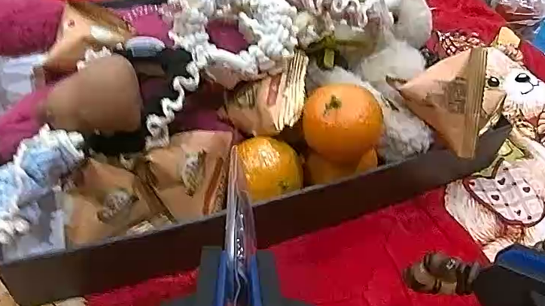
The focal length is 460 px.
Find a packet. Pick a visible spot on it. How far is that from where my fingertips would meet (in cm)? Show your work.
Where the fingertips would meet: at (234, 256), depth ≈ 13.1 cm
Packet: at (267, 104), depth ≈ 22.9 cm
Forward = object depth - fingertip depth = 22.9 - 13.1 = 9.8 cm
Right of the fingertips ≈ 1.6 cm
Down from the fingertips ≈ -5.1 cm
Distance = √(forward² + right² + down²) = √(9.8² + 1.6² + (-5.1)²) = 11.2 cm
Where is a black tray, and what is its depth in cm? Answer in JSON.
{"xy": [121, 261], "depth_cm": 18.8}
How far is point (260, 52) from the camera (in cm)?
23.5
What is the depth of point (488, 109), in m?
0.265
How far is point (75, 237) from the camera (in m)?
0.193
